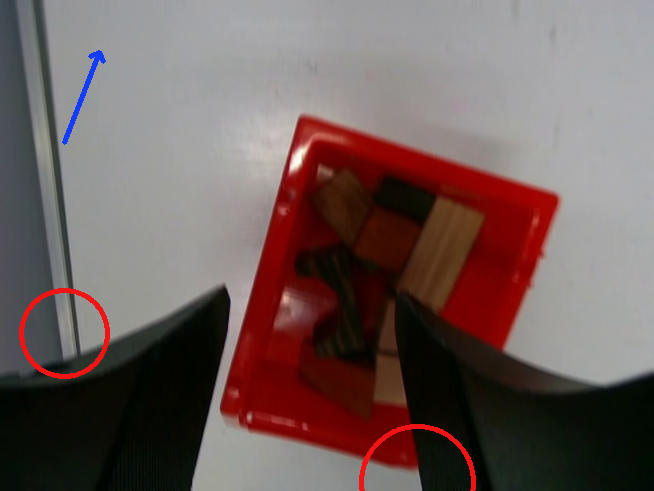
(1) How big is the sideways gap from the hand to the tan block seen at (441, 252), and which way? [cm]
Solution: right by 7.0 cm
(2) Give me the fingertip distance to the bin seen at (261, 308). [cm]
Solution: about 4.3 cm
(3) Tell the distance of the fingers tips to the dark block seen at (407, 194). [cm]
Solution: about 10.0 cm
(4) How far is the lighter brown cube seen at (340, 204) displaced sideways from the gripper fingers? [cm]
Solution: right by 1.4 cm
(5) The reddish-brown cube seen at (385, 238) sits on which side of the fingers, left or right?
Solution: right
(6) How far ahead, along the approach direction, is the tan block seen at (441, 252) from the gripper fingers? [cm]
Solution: about 6.0 cm
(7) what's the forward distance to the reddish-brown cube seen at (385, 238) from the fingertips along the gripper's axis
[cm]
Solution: about 6.6 cm
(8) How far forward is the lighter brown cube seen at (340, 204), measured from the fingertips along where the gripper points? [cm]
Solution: about 8.7 cm
